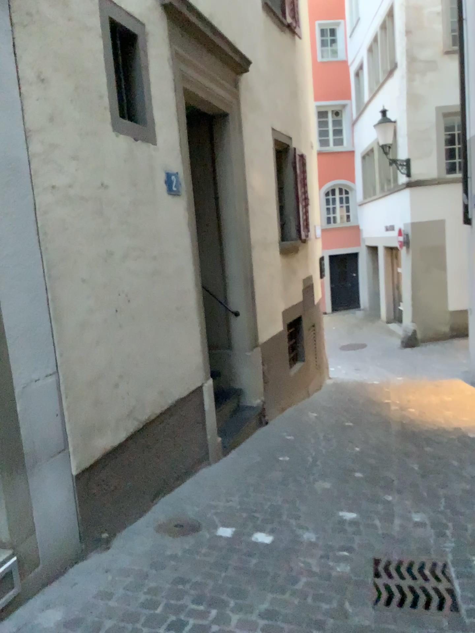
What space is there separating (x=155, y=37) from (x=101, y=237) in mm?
1724

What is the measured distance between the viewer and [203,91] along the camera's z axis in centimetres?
451

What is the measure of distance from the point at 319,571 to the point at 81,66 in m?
2.93

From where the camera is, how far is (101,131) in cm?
302

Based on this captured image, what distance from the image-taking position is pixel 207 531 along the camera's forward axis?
3047 mm

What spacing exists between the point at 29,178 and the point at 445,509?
122 inches

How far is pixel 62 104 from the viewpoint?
2680 mm

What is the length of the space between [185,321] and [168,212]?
0.80 m

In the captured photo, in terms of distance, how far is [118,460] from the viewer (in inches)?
120

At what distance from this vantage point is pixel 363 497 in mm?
3559

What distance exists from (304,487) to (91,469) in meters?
1.64

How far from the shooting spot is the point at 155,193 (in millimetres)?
3555

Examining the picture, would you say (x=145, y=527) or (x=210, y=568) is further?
(x=145, y=527)

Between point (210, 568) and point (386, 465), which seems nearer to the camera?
point (210, 568)

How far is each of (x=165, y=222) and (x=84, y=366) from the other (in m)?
1.31

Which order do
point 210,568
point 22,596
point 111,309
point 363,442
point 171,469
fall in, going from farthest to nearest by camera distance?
point 363,442, point 171,469, point 111,309, point 210,568, point 22,596

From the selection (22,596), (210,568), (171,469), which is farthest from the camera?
(171,469)

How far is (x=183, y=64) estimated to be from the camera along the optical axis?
411cm

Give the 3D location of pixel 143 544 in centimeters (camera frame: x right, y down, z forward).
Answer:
(-51, 129, 288)

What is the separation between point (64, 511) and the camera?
8.40 ft

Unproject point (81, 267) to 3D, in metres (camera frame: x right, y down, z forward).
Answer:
(-0.81, -0.22, 2.76)

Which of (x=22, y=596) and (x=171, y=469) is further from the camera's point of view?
(x=171, y=469)

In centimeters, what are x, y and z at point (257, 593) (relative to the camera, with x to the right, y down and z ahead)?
(10, 131, 242)
